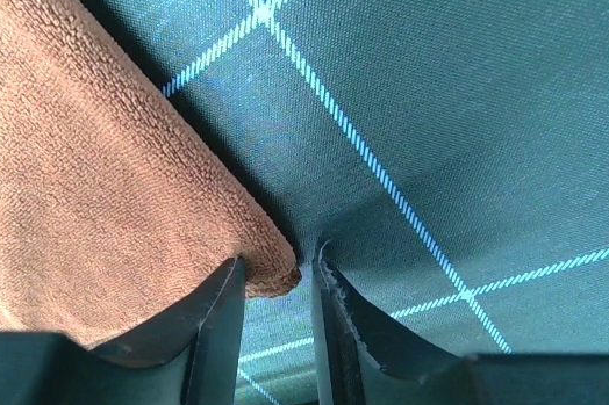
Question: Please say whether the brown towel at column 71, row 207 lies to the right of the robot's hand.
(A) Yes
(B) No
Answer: (B) No

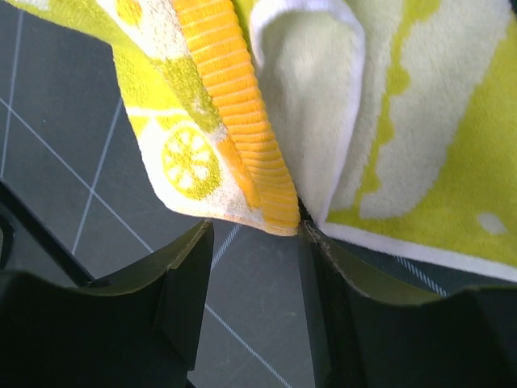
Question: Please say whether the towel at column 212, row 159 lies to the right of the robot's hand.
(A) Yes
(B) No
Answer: (B) No

